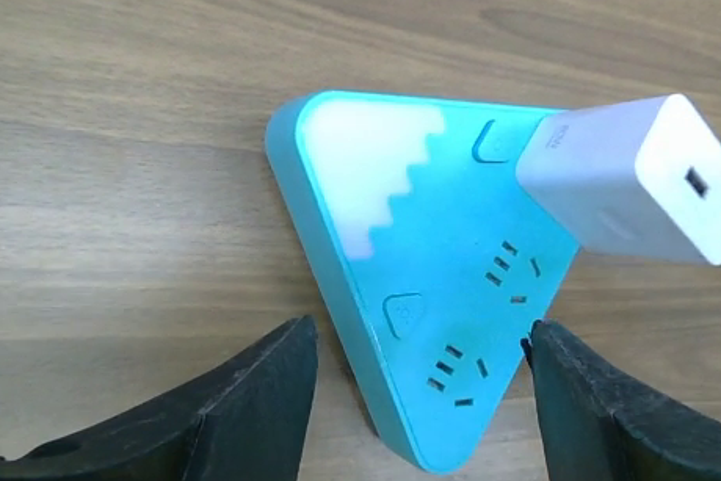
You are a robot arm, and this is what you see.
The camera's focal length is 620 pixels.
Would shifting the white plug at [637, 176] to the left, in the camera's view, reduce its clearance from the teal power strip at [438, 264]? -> Yes
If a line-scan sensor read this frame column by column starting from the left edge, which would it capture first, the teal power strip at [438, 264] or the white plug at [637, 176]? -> The teal power strip
